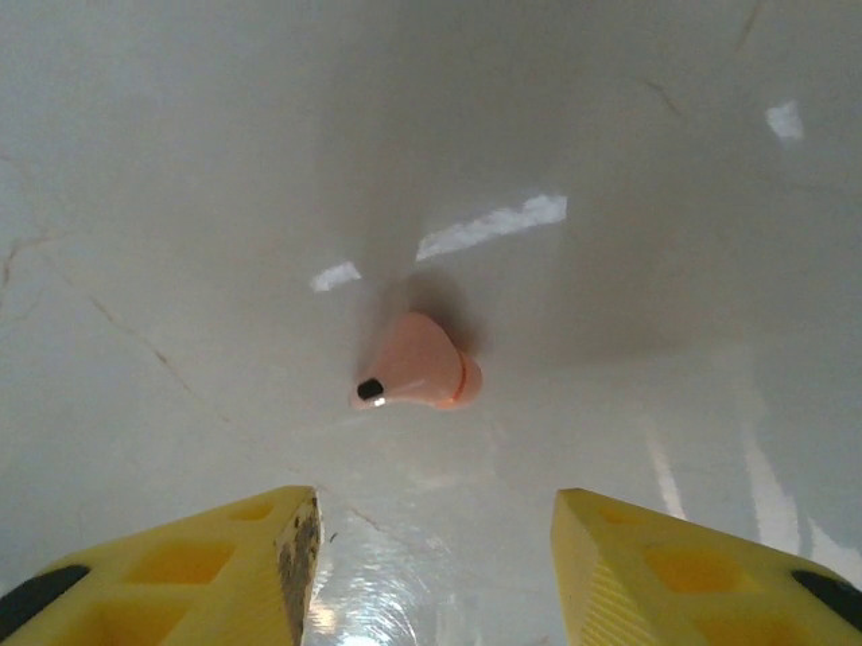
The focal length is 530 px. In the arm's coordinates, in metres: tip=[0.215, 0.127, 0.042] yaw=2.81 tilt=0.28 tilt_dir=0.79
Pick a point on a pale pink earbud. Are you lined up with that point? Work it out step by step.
Pale pink earbud: at (420, 369)
Spot straight below the gripper: (451, 393)
Error right in the picture ~ -0.005 m
Error up in the picture ~ 0.018 m
Picture right, in the arm's axes = (cos(yaw), sin(yaw)) = (cos(2.81), sin(2.81)) = (-0.946, 0.326)
Picture up, in the arm's axes = (-sin(yaw), cos(yaw)) = (-0.326, -0.946)
Move = error right * picture right + error up * picture up = -0.005 * (-0.946, 0.326) + 0.018 * (-0.326, -0.946) = (-0.001, -0.019) m
Goal = tip + move = (0.215, 0.127) + (-0.001, -0.019) = (0.214, 0.108) m
Length of the move = sqrt((-0.001)**2 + (-0.019)**2) = 0.019 m
Lined up (within 0.02 m)? 0.019 < 0.02, so yes
